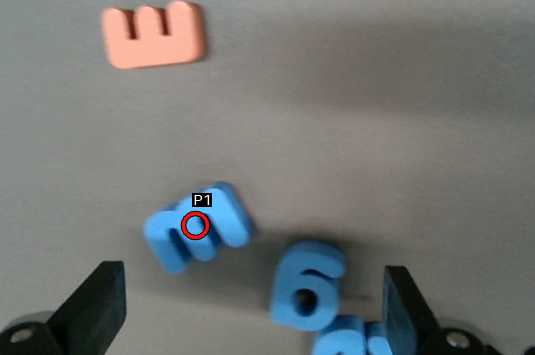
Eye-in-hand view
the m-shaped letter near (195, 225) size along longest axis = 0.038 metres
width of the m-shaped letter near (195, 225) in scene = 0.025 metres
